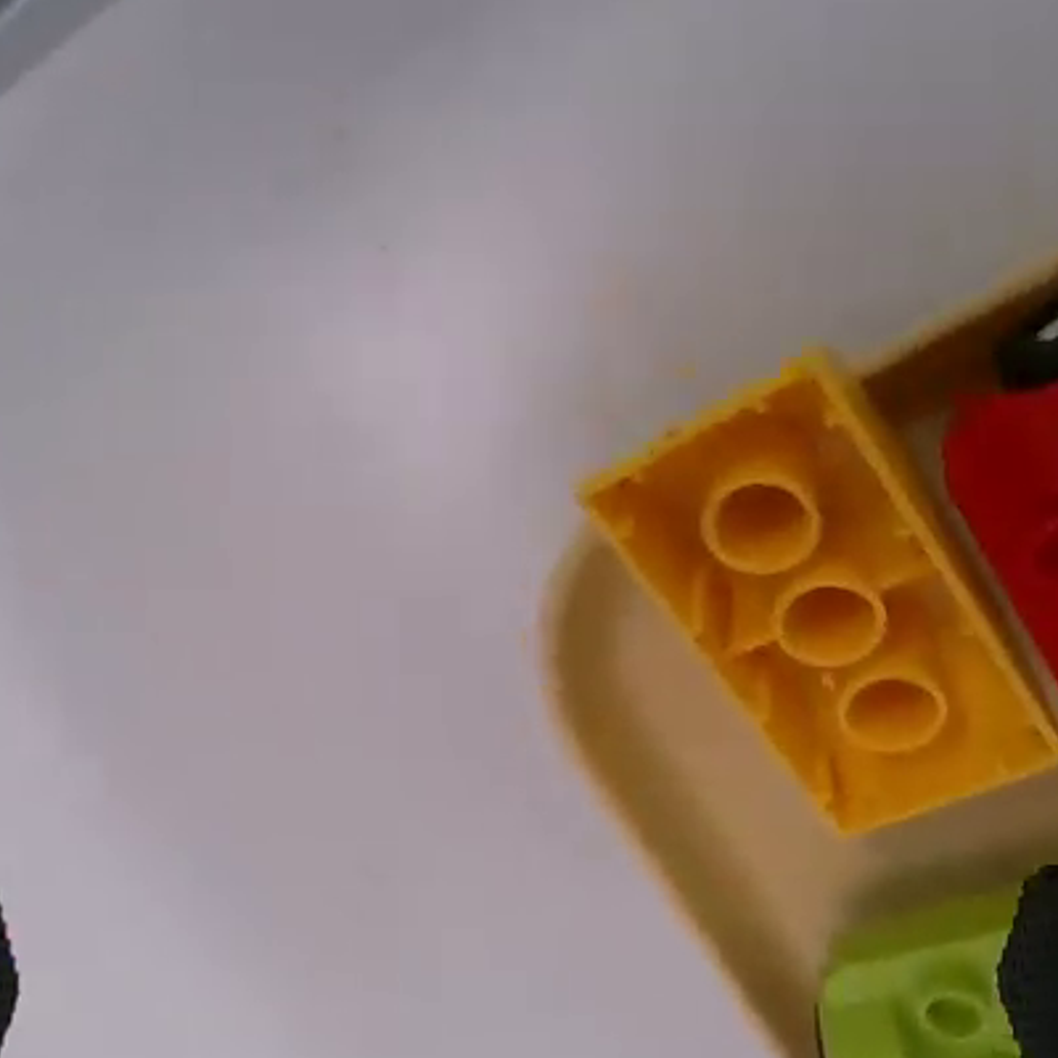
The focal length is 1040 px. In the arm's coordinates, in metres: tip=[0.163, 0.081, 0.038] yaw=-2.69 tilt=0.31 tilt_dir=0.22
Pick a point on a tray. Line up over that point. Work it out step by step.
Tray: at (636, 702)
Going straight down, the gripper lands at: (645, 618)
Error right in the image ≈ -0.001 m
Error up in the image ≈ -0.014 m
Image right, in the arm's axes = (cos(yaw), sin(yaw)) = (cos(-2.69), sin(-2.69)) = (-0.900, -0.436)
Image up, in the arm's axes = (-sin(yaw), cos(yaw)) = (0.436, -0.900)
Move = error right × image right + error up × image up = -0.001 × (-0.900, -0.436) + (-0.014) × (0.436, -0.900) = (-0.005, 0.013) m
Goal = tip + move = (0.163, 0.081) + (-0.005, 0.013) = (0.158, 0.094) m
Length of the move = √((-0.005)² + 0.013²) = 0.014 m
Lined up before moving (within 0.02 m)? 0.014 < 0.02, so yes
